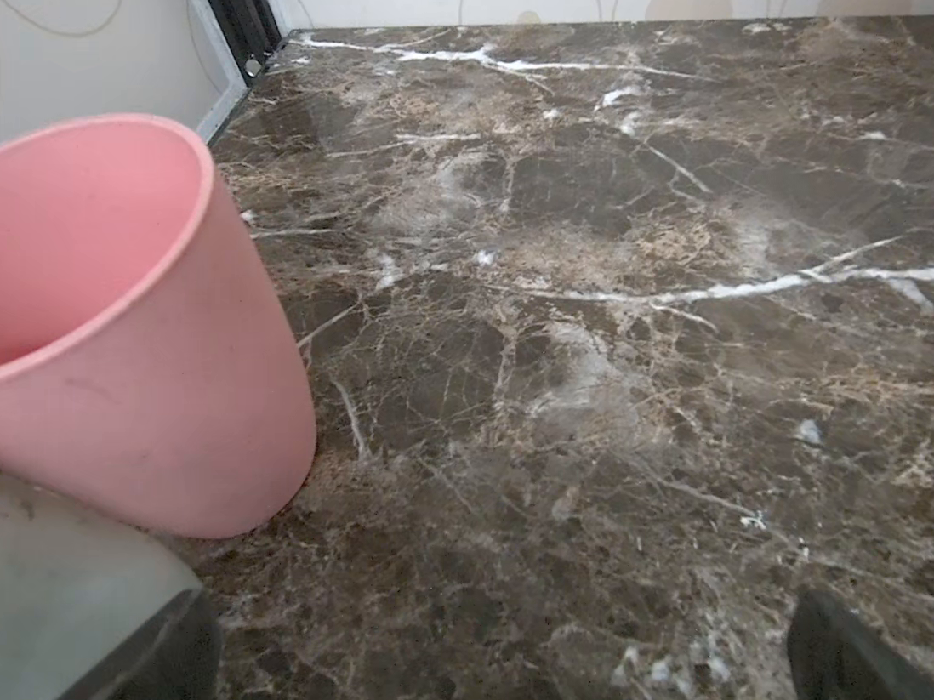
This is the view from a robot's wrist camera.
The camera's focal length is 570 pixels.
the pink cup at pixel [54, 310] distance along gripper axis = 7.6 centimeters
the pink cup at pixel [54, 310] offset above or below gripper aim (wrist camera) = Up 1.4 centimeters
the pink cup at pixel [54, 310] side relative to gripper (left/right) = Left
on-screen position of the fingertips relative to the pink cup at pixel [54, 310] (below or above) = Below
